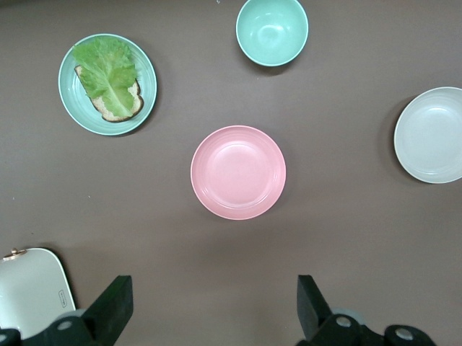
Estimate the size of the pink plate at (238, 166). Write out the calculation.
Physical span ≈ 19.7 cm
Edge pixels: (190, 172), (285, 172)
Span in the image = 285 - 190 = 95 px
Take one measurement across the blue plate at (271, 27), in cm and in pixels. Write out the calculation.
Physical span ≈ 13.5 cm
Edge pixels: (236, 33), (307, 33)
Span in the image = 307 - 236 = 71 px
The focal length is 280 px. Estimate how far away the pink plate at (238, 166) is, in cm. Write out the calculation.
Depth = focal length * physical span / span in the image = 280 * 19.7 / 95 = 58.1 cm
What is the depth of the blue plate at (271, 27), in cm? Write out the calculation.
Depth = focal length * physical span / span in the image = 280 * 13.5 / 71 = 53.2 cm
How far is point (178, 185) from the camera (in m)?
0.61
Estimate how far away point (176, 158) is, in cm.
60.1
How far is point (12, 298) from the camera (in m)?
0.52
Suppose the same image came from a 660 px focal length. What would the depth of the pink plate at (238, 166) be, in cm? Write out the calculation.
Depth = focal length * physical span / span in the image = 660 * 19.7 / 95 = 136.9 cm
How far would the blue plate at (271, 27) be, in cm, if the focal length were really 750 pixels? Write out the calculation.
Depth = focal length * physical span / span in the image = 750 * 13.5 / 71 = 142.6 cm
